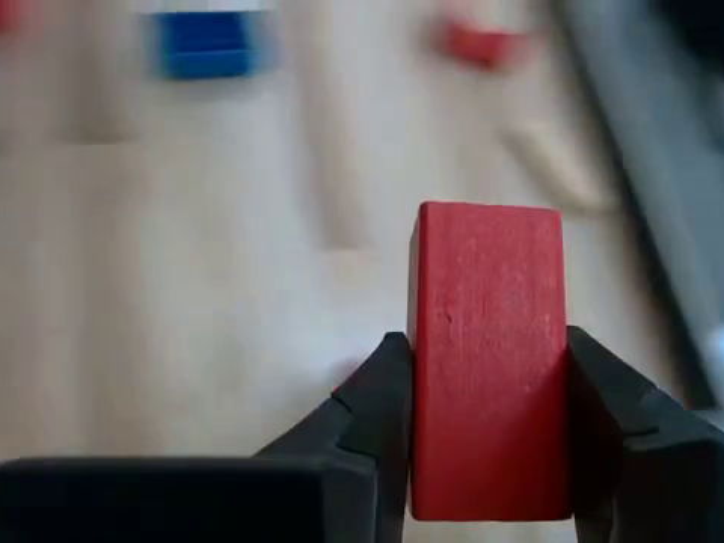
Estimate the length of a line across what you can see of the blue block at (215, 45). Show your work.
True size ≈ 5.6 cm
Edges: (159, 45), (255, 45)
Apparent size = 255 - 159 = 96 px
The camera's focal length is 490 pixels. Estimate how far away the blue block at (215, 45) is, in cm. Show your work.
Depth = focal length × true size / apparent size = 490 × 5.6 / 96 = 28.6 cm
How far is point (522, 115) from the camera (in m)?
0.37
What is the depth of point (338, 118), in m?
0.33
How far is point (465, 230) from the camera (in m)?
0.10
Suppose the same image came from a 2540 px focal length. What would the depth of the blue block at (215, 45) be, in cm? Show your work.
Depth = focal length × true size / apparent size = 2540 × 5.6 / 96 = 148.2 cm
